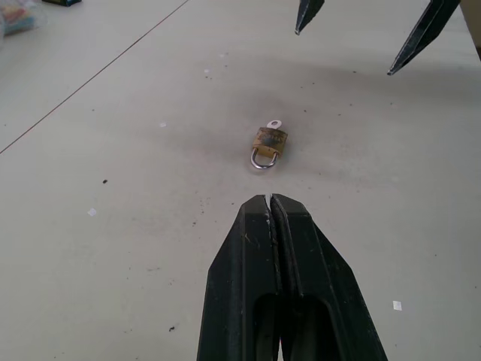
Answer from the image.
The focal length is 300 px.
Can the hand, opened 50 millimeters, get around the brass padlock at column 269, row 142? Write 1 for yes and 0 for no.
1
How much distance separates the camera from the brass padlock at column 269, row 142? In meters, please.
Maybe 0.221 meters.
